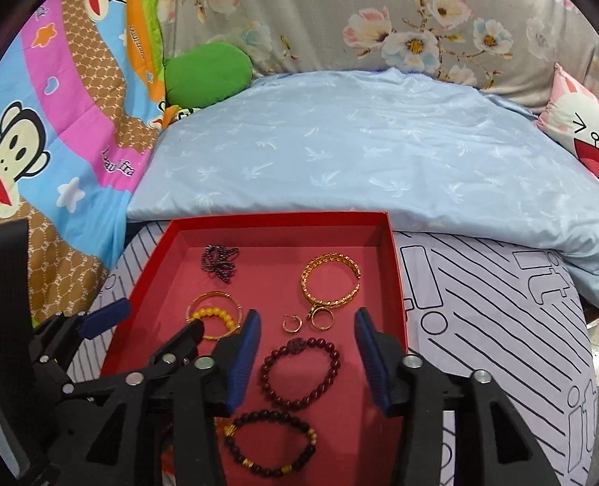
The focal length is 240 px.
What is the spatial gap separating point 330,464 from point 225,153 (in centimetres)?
43.4

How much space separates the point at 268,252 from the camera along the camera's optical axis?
27.0 centimetres

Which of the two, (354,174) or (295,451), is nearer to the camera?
(295,451)

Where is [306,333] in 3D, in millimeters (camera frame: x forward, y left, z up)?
(200, -6, -78)

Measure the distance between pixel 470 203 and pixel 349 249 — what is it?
16.0 centimetres

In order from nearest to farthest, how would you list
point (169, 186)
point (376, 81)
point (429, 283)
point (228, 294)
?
point (429, 283)
point (228, 294)
point (169, 186)
point (376, 81)

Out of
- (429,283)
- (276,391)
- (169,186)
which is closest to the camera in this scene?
(276,391)

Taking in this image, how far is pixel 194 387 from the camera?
0.062m

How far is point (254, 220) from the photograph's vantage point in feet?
0.831

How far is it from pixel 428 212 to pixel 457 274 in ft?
0.238

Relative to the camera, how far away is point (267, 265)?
25.8cm

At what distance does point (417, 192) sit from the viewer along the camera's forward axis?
25.8cm

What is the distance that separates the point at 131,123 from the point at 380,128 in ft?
1.894

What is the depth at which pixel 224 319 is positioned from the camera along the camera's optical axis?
8.48 inches

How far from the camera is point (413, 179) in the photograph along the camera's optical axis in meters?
0.277

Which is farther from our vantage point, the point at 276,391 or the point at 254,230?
the point at 254,230

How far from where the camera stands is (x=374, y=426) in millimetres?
136

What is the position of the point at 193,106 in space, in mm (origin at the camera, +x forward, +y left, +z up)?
(690, 365, 472)

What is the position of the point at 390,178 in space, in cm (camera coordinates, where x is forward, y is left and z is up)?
(28.4, -11.2, 8.2)

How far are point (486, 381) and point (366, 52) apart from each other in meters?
1.000

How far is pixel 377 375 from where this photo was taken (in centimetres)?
7.2

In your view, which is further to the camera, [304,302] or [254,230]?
[254,230]

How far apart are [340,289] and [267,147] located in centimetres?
26.8
